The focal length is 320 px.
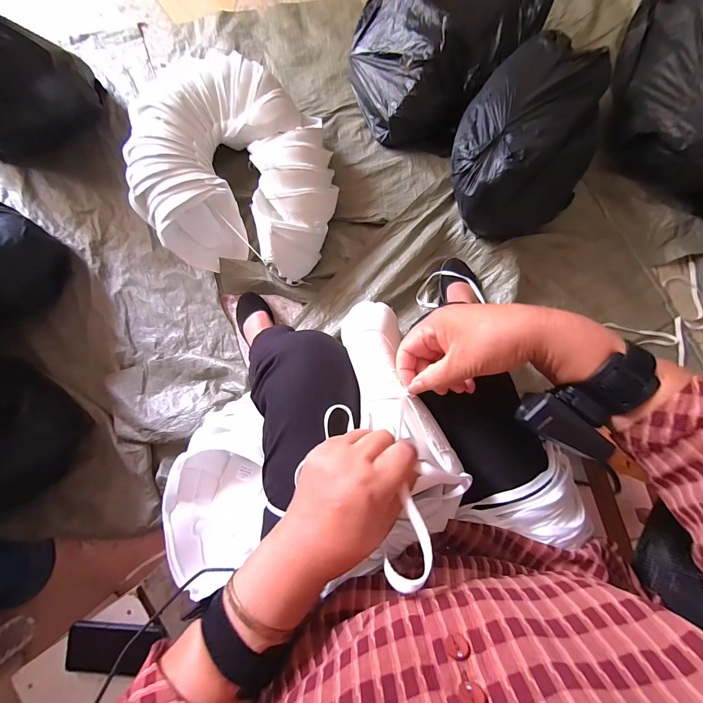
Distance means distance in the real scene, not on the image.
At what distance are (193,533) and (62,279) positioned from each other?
2.560ft

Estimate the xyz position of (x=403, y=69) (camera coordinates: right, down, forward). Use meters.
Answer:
(0.122, -0.664, 0.747)

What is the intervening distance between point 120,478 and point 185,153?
79.1 centimetres

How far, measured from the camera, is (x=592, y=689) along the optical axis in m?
0.149

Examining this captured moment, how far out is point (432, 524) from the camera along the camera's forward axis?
314 mm

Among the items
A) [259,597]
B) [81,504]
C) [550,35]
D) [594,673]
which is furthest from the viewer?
[81,504]

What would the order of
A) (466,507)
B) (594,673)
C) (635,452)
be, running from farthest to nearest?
(466,507) > (635,452) > (594,673)

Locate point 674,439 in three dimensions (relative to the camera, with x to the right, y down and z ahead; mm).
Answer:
(227, 62, 223)

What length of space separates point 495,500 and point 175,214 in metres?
0.853

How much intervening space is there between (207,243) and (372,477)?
0.789m

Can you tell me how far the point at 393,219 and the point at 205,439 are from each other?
2.243ft

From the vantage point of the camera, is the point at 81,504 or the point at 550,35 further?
the point at 81,504

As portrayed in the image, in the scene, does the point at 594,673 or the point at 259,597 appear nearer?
the point at 594,673

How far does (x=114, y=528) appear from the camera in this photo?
2.538 ft

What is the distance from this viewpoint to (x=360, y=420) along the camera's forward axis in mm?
332

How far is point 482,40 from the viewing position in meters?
0.709

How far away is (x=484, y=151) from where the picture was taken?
62.1cm

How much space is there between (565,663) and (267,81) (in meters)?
1.041

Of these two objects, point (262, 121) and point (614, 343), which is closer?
point (614, 343)

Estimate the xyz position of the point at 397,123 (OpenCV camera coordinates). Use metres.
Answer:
(0.118, -0.582, 0.812)

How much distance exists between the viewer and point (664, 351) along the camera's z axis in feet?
2.742

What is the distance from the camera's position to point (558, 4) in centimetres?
91.7

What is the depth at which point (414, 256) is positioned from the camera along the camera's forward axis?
31.54 inches
